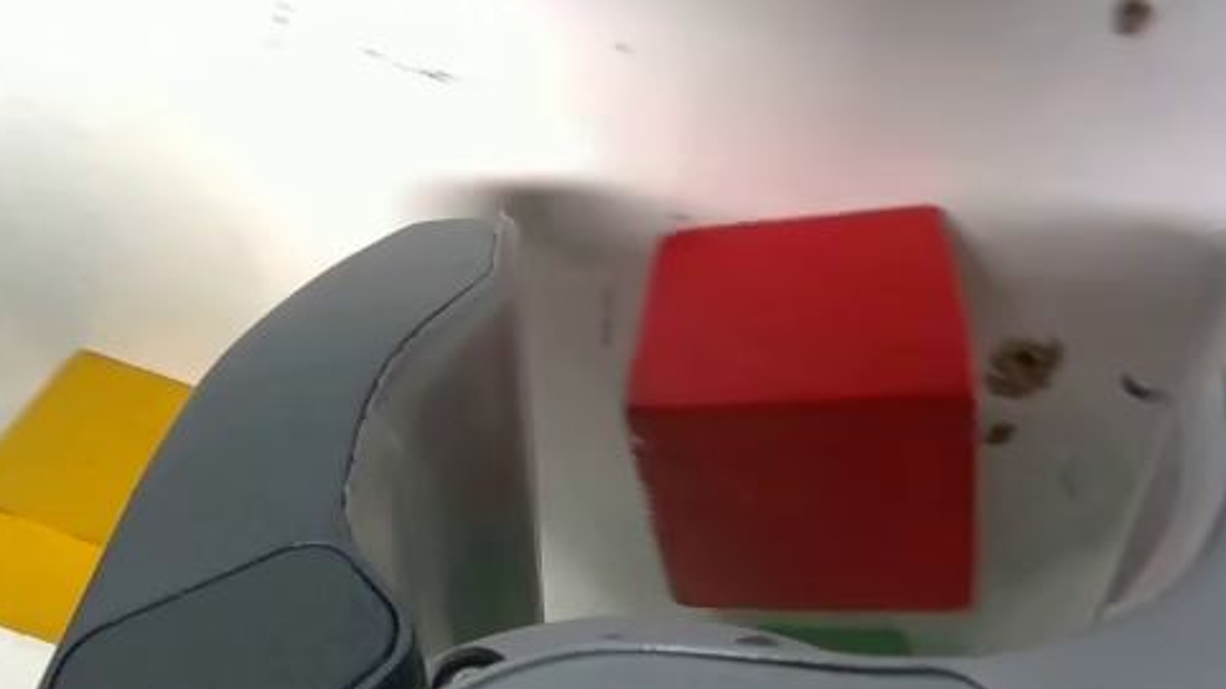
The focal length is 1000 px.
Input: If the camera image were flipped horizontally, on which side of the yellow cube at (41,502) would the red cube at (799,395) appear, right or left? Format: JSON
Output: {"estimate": "left"}
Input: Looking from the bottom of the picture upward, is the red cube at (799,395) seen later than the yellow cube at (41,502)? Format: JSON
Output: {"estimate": "yes"}
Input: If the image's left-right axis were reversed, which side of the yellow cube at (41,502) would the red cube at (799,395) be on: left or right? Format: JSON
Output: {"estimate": "left"}
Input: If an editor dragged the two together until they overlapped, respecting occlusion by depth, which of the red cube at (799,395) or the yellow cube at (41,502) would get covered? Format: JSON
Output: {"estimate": "the yellow cube"}
